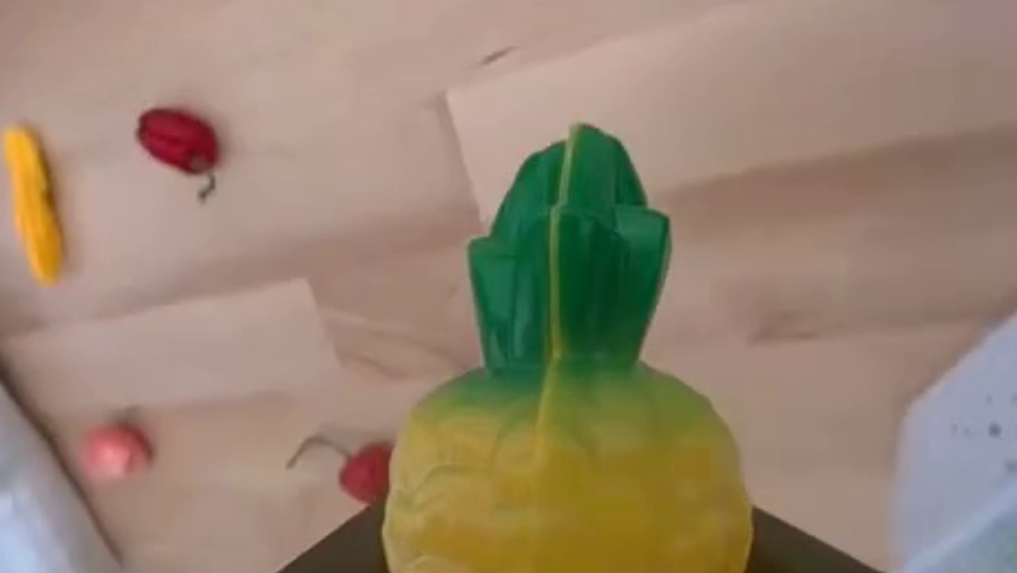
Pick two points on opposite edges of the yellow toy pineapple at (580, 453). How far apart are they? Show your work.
Actual span ≈ 3.9 cm
Edge pixels: (396, 453), (737, 453)
Span in pixels = 737 - 396 = 341 px
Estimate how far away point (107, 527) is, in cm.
42.3
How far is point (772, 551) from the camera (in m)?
0.082
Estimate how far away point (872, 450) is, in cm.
21.6
